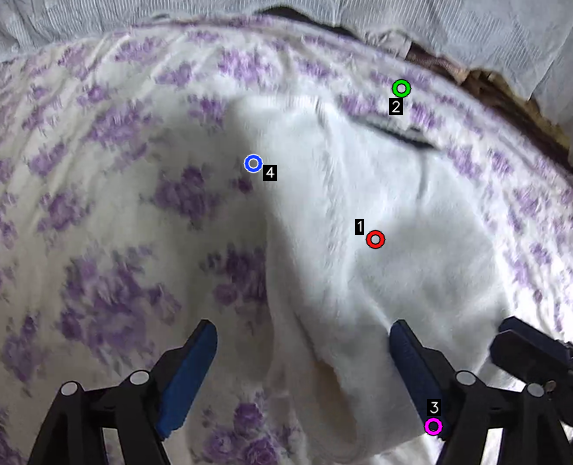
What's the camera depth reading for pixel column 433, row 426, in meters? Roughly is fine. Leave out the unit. 0.06
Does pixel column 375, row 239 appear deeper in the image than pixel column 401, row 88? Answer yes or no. no
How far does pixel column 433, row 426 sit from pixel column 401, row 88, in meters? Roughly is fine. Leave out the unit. 0.38
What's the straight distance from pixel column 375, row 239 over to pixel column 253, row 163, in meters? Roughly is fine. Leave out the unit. 0.08
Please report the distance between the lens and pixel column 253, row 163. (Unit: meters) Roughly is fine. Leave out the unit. 0.13
